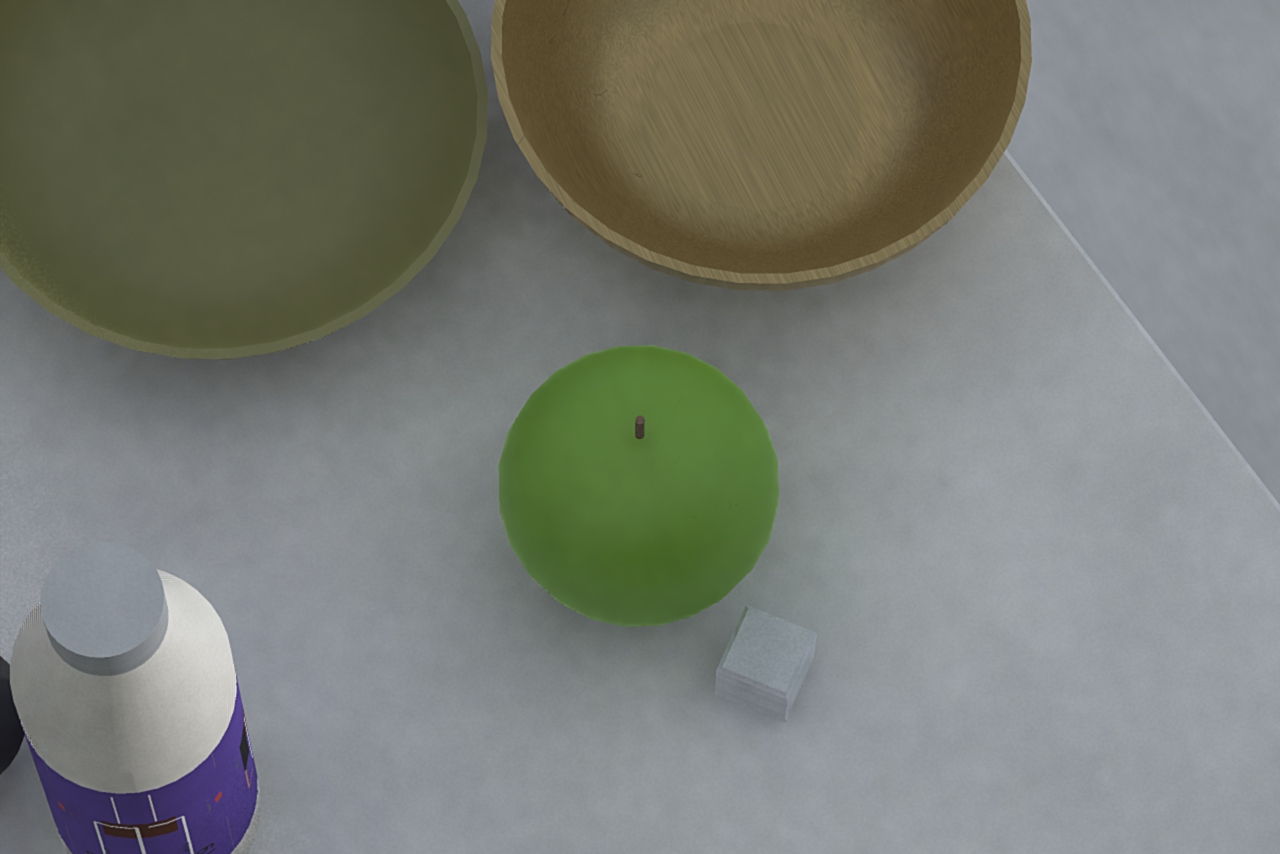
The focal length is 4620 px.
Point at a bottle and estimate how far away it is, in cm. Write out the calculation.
Location: (134, 710)
Edge pixels: (23, 728), (237, 684)
Apparent size = sqrt((237 - 23)**2 + (728 - 684)**2) = 218 px
Actual size ~ 5.4 cm
Distance = focal length * actual size / apparent size = 4620 * 5.4 / 218 = 114.4 cm
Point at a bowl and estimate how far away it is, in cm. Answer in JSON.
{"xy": [231, 162], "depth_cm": 133.5}
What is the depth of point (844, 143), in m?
1.339
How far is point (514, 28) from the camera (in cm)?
131.2
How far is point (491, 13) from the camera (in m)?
1.359
